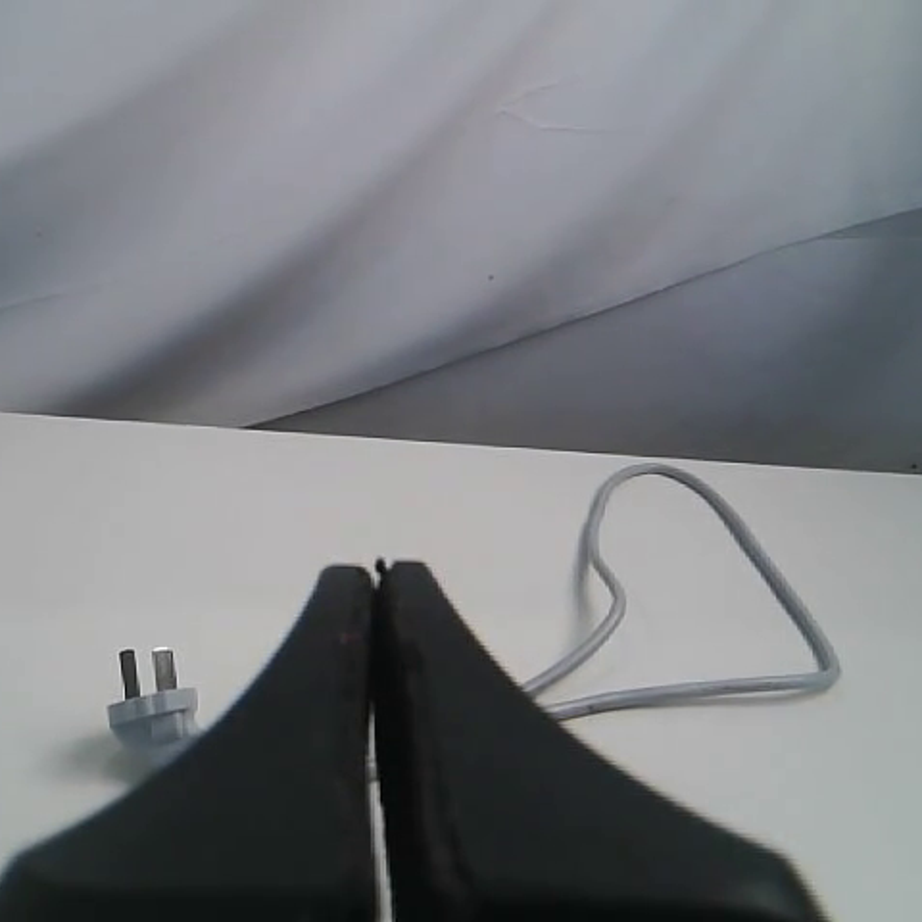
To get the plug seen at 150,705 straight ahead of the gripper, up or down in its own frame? down
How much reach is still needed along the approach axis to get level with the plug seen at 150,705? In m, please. 0.217
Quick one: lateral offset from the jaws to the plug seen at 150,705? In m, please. 0.089 left
